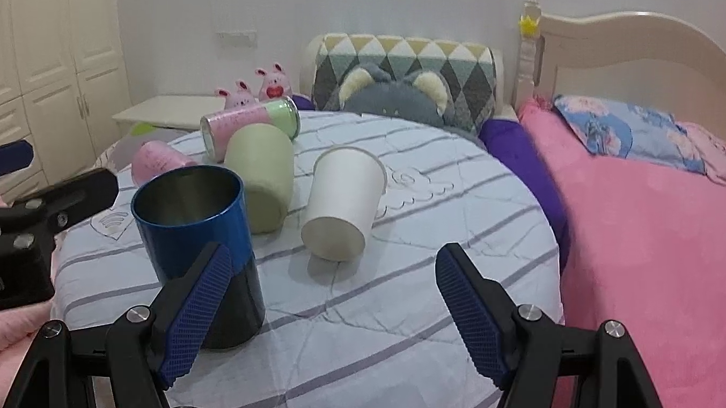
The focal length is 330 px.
In this photo, the way the white paper cup at pixel <351, 178> must go, left or right, to reach the blue-and-black cup at pixel <183, 209> is left.
toward the blue-and-black cup at pixel <183, 209>, the camera-relative depth direction for the green cup at pixel <258, 156>: closer
